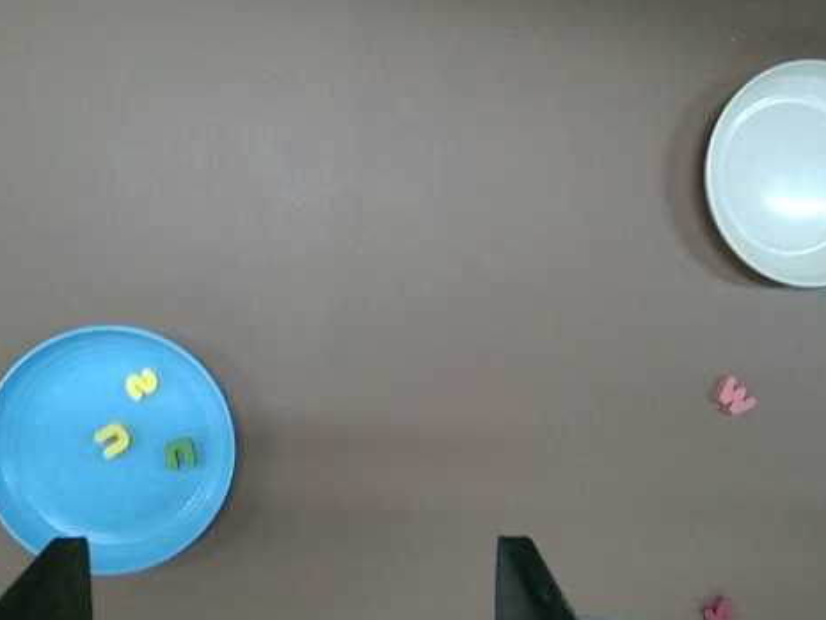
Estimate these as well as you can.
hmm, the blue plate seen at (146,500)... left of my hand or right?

Left

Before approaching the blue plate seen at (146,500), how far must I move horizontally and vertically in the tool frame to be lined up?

5.9 inches left / 5.7 inches down

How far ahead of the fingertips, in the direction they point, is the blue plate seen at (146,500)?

15.4 inches

